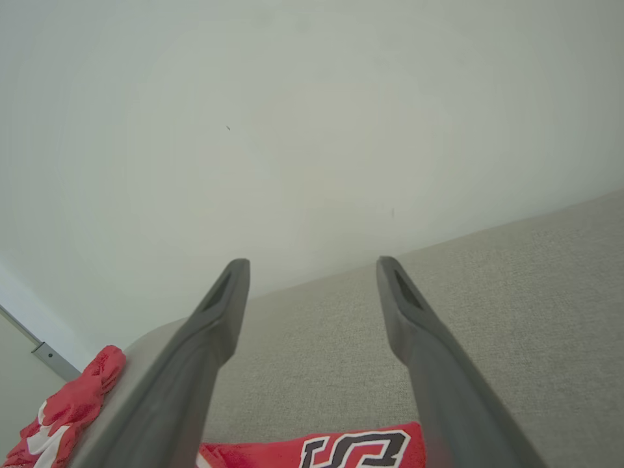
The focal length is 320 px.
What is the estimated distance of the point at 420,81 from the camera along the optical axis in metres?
0.429

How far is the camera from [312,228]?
57.6 cm

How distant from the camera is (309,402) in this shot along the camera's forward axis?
25.1 centimetres

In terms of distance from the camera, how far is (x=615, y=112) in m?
0.376

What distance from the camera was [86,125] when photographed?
627 mm

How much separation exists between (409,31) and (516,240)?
0.288 metres

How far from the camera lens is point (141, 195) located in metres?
0.661

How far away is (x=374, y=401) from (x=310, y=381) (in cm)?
6.9

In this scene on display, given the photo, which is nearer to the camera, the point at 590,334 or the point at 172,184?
the point at 590,334

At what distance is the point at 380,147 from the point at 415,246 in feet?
0.574

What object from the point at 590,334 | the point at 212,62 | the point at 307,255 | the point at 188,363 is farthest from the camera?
the point at 307,255

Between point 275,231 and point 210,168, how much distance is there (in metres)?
0.159

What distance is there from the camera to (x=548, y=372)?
0.177 metres

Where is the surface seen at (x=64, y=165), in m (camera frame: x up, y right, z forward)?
(0.143, -0.515, 0.688)

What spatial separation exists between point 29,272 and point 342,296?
0.999 m

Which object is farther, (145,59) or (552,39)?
(145,59)

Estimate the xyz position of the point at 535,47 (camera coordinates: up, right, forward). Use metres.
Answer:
(0.223, 0.266, 0.376)

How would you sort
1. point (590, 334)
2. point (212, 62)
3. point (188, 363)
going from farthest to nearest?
point (212, 62), point (590, 334), point (188, 363)

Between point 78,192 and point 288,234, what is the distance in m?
0.484

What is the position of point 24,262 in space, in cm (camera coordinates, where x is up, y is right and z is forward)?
(-8.1, -80.5, 90.0)

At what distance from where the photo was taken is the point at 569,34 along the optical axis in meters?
0.360

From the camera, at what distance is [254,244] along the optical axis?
24.86 inches

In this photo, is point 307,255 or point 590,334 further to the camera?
point 307,255
